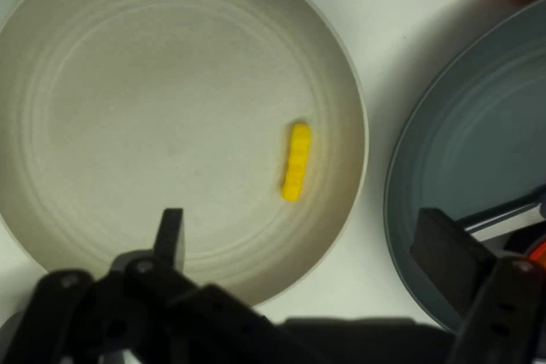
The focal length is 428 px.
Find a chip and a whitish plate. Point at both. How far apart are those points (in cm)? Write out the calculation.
Chip: at (297, 161), depth ≈ 28.9 cm
Whitish plate: at (166, 91), depth ≈ 29.1 cm
Offset in the image plane ≈ 10.1 cm
Depth offset = 29.1 − 28.9 = 0.2 cm
Distance = √(offset in the image plane² + depth offset²) = √(10.1² + 0.2²) = 10.1 cm
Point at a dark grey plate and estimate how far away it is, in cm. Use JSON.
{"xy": [493, 103], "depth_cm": 27.6}
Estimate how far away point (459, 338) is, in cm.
8.0
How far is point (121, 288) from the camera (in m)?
0.11
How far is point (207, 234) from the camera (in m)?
0.32
